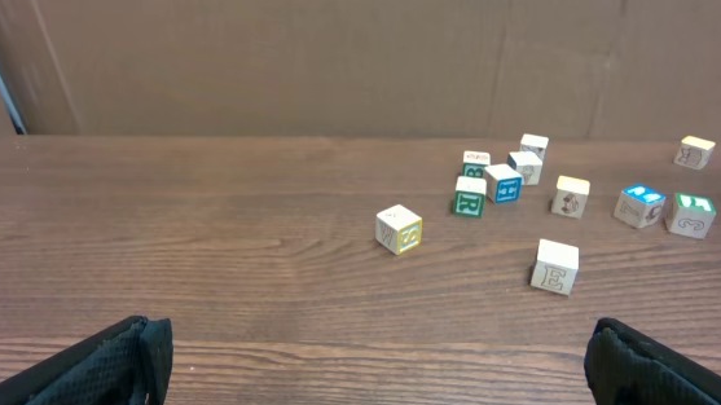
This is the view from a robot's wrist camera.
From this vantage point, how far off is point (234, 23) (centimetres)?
58 centimetres
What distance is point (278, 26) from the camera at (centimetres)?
57 centimetres
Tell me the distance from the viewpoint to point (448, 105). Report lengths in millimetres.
608 millimetres
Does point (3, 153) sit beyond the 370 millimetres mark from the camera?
Yes
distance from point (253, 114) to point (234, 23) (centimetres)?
13 centimetres
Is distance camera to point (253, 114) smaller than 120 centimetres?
Yes
